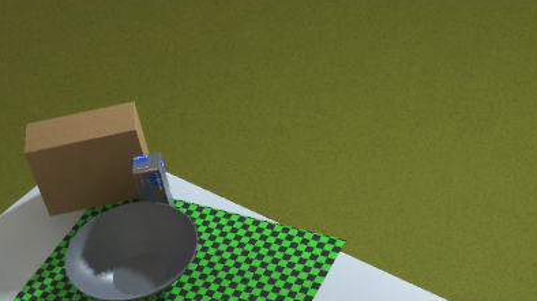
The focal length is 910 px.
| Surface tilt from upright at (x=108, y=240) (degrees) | 48 deg |
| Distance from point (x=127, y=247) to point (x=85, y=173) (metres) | 0.128 m |
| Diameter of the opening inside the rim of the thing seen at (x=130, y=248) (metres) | 0.171 m |
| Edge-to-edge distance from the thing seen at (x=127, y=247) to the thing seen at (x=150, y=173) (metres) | 0.009 m |
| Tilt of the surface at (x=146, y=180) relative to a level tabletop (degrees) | 90 deg |
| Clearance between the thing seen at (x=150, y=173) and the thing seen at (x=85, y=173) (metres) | 0.023 m |
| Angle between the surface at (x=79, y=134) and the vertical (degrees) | 89 deg |
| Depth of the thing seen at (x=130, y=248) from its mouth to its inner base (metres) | 0.049 m |
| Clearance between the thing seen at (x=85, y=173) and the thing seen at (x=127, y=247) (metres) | 0.068 m |
